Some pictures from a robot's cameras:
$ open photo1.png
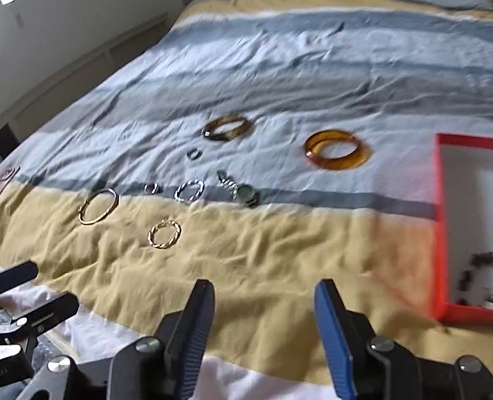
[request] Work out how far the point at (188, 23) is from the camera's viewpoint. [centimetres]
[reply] 133.4cm.
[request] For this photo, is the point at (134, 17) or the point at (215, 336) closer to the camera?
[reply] The point at (215, 336).
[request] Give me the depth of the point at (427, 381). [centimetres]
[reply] 5.8cm.
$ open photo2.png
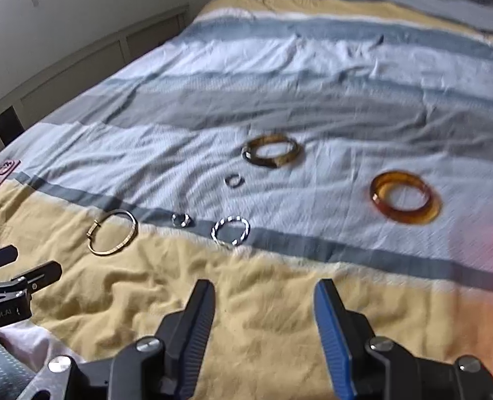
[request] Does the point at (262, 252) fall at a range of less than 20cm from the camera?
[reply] No.
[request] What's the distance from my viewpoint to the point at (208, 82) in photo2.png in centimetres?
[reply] 64.4cm.
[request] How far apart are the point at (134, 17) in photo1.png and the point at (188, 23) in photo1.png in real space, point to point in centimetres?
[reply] 70.3cm.
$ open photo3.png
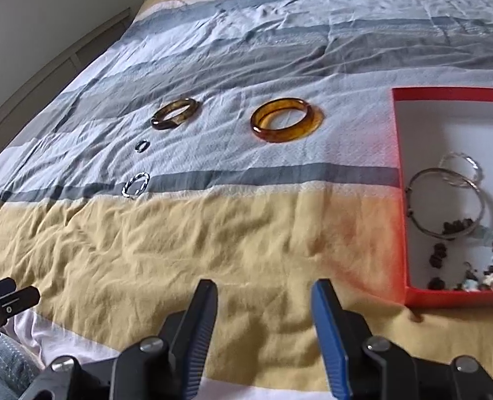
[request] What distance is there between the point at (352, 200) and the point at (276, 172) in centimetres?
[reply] 8.1cm.
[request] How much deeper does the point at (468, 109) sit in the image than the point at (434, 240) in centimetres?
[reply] 4.7cm.
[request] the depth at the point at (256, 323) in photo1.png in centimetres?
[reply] 22.9cm.
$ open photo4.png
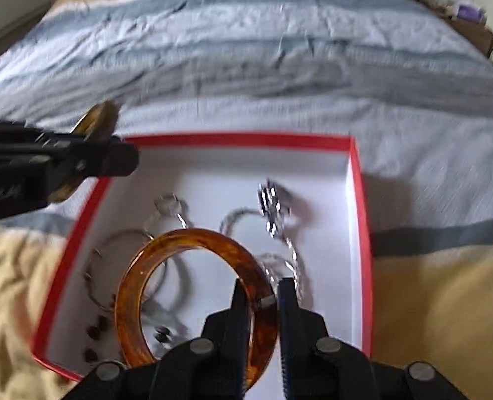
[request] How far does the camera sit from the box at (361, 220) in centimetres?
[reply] 18.7cm.
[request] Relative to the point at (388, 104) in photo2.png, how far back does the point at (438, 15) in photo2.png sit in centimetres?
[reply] 52.5cm.
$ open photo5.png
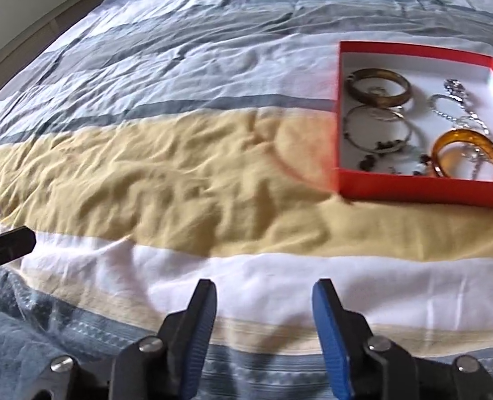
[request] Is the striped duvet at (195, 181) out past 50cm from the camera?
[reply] No.
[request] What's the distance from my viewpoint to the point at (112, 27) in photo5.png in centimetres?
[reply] 73.2cm.
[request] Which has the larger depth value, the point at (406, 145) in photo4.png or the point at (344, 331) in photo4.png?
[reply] The point at (406, 145) in photo4.png.
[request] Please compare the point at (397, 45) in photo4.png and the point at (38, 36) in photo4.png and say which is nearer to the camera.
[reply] The point at (397, 45) in photo4.png.
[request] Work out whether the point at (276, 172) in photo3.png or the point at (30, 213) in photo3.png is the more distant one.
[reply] The point at (30, 213) in photo3.png.
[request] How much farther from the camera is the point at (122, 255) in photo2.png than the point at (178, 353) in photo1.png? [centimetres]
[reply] 24.0cm.
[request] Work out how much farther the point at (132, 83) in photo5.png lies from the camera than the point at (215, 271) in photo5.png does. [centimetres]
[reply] 21.2cm.
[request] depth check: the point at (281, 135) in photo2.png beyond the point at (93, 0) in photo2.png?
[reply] No.
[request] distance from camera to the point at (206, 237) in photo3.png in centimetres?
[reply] 26.0cm.
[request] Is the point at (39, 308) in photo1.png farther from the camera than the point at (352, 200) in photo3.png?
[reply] No.
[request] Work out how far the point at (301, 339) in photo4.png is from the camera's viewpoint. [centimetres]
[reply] 8.2cm.
